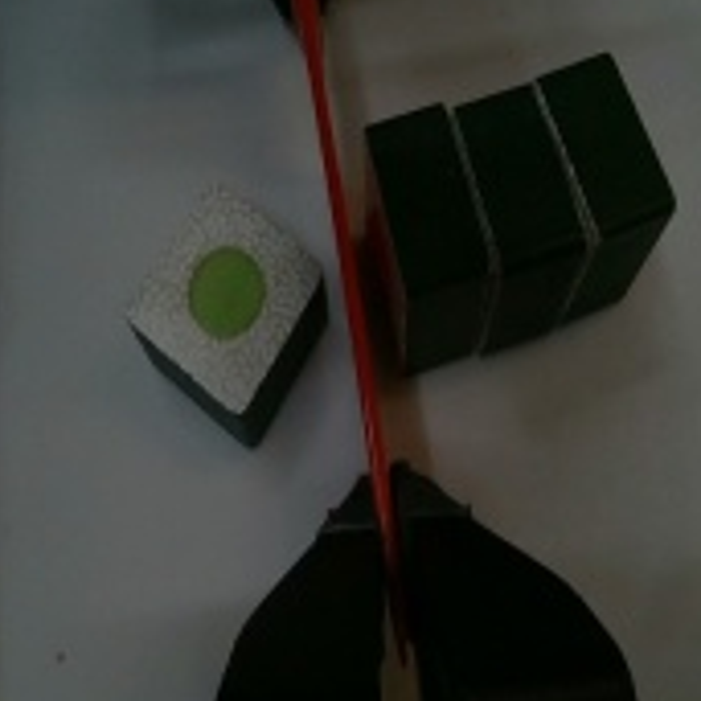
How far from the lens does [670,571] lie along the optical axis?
0.460ft

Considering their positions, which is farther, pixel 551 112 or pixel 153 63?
pixel 153 63

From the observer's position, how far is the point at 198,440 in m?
0.15

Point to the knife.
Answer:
[354, 284]

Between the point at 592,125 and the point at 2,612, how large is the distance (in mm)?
156

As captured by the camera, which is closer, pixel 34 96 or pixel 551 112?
pixel 551 112

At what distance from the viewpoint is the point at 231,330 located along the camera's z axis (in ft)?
0.46

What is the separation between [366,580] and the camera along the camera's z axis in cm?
9.6

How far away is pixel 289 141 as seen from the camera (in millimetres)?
179

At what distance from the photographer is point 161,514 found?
0.15 m

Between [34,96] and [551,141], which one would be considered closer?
[551,141]

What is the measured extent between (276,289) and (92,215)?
0.209 ft

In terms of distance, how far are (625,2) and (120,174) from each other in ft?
0.49

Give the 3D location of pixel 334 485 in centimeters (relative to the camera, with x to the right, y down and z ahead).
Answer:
(-0.4, 2.4, 15.0)

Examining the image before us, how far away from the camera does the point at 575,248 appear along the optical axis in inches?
5.03

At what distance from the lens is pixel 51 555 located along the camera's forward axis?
0.15 meters

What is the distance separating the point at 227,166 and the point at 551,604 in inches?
5.07

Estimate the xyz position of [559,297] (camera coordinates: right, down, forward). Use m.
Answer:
(0.047, -0.009, 0.142)
